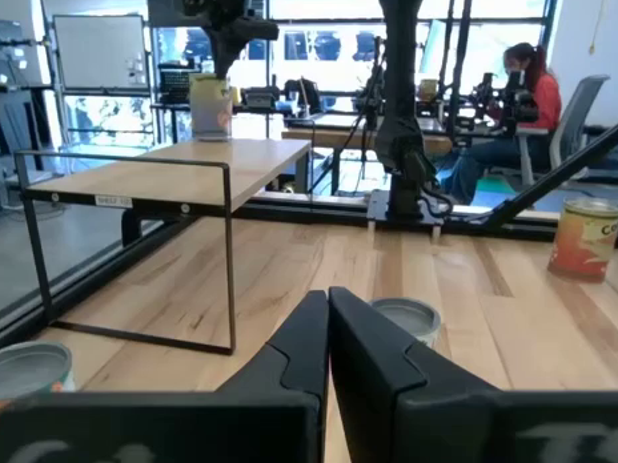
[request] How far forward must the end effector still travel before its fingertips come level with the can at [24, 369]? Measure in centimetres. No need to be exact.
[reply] 16 centimetres
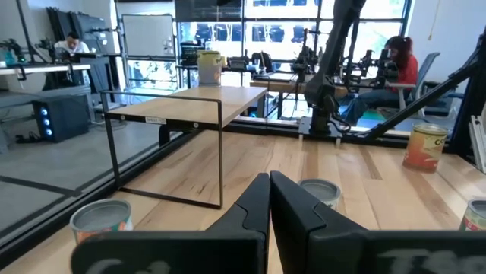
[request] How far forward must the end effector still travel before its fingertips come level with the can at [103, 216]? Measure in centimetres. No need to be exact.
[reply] 16 centimetres
